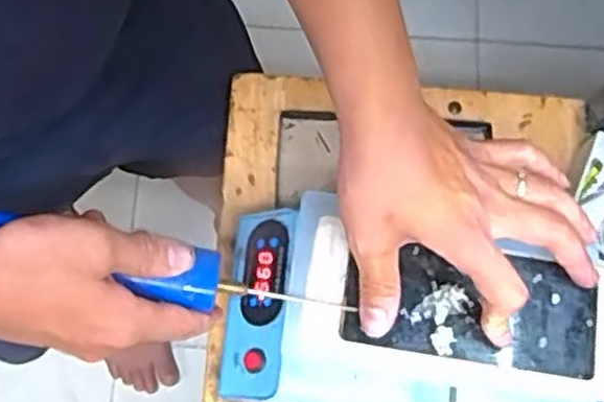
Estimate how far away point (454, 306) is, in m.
0.47
